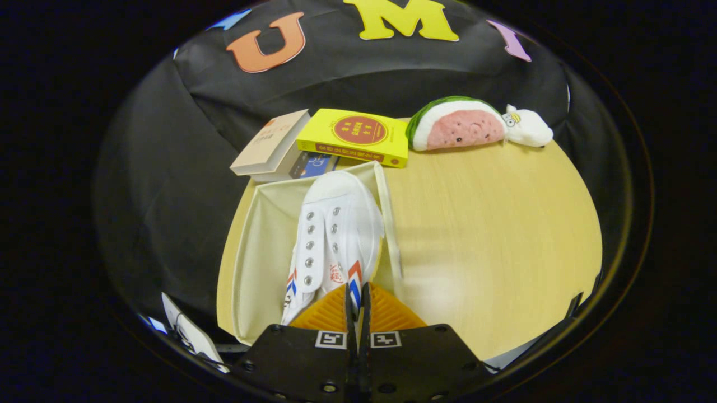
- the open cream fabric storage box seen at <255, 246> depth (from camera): 8.5 inches
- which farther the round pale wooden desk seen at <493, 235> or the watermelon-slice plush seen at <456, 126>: the watermelon-slice plush
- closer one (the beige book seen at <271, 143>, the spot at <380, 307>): the spot at <380, 307>
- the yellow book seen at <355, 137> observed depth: 15.2 inches
